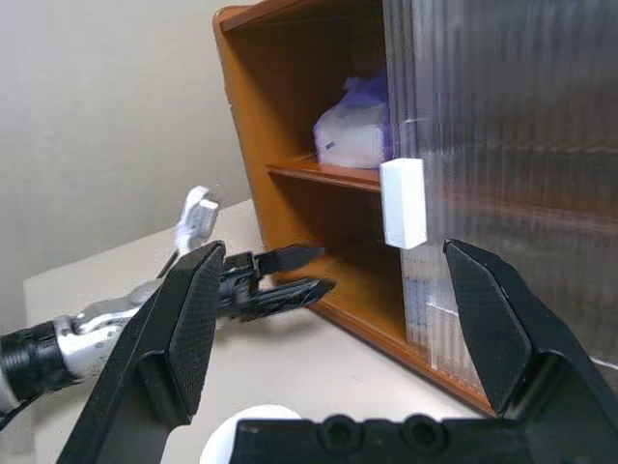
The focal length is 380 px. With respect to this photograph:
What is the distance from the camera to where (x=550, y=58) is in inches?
6.66

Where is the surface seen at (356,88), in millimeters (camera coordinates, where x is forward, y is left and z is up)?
(334, -46, 126)

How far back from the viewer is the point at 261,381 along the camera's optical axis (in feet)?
1.125

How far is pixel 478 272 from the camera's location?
0.090 m

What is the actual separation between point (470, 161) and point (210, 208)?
0.203m

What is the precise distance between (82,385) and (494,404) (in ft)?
1.329

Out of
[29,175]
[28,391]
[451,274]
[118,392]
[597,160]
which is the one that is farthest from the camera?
[29,175]

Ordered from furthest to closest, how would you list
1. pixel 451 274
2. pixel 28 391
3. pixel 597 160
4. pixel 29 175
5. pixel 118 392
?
pixel 29 175
pixel 28 391
pixel 597 160
pixel 451 274
pixel 118 392

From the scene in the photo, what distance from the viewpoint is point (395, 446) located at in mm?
61

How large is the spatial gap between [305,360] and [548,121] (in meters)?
0.275

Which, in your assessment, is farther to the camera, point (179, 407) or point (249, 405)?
point (249, 405)

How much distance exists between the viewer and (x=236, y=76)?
14.65 inches

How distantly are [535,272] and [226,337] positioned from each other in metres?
0.303

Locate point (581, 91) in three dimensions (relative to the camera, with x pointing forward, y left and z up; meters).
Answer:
(0.165, -0.121, 0.062)

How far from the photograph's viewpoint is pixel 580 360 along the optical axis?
0.213ft

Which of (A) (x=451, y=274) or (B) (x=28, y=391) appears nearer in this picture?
(A) (x=451, y=274)

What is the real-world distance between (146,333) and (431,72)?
20.6cm

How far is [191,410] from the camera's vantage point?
7.7 centimetres

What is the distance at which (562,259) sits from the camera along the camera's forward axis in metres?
0.199

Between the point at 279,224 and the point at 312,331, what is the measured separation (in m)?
0.124

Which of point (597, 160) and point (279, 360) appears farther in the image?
point (279, 360)

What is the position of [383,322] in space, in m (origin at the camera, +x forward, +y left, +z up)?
(0.353, -0.074, -0.084)

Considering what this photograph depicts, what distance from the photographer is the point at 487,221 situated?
22.3 centimetres
